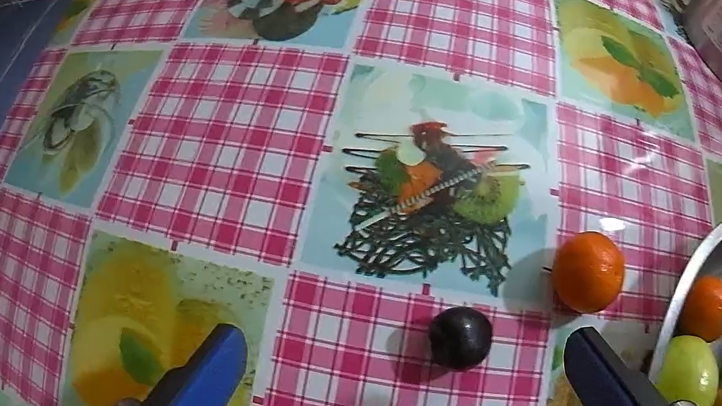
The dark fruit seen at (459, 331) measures 0.025 m across.
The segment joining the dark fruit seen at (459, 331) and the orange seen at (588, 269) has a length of 0.060 m.
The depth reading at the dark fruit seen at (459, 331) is 0.144 m.
